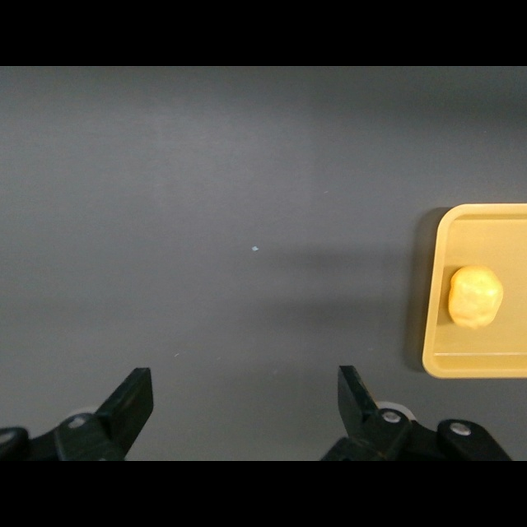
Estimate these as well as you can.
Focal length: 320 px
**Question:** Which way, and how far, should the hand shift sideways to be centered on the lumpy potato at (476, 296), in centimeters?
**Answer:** Right by 29.8 cm

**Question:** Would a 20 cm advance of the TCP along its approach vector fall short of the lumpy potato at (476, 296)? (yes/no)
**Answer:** Yes

